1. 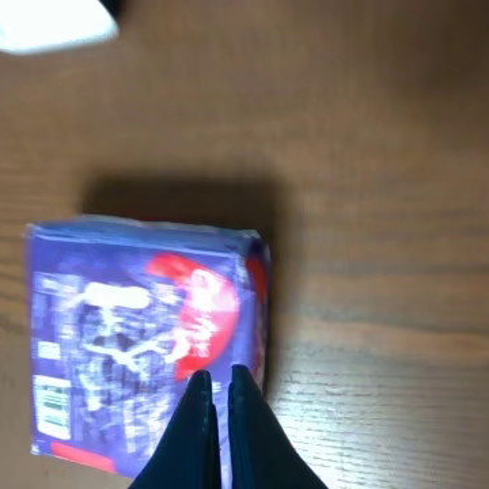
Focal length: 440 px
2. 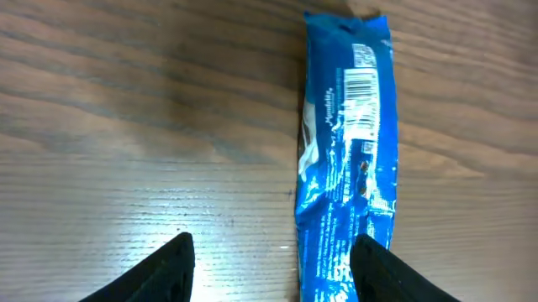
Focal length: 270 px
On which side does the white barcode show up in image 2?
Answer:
right
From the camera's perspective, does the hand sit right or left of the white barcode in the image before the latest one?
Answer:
right
